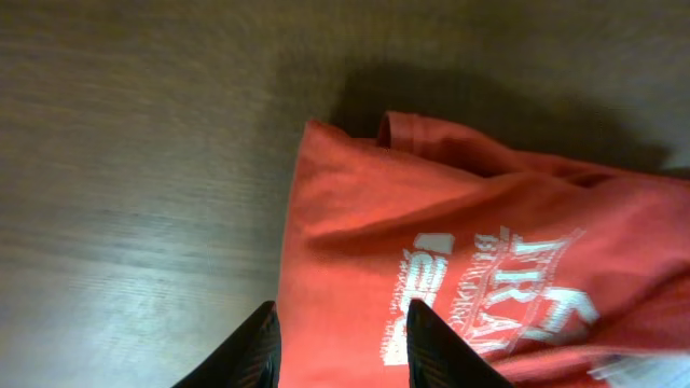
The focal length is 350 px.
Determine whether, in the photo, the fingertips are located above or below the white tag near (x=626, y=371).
above
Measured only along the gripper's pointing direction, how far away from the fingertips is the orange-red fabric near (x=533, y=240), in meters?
approximately 0.046 m
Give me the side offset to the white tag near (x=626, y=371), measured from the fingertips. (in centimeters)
right by 12.4 cm
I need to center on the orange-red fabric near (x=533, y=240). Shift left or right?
right
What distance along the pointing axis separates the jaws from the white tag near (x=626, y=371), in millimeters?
approximately 32 mm
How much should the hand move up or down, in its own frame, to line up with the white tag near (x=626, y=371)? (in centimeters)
down by 6.4 cm
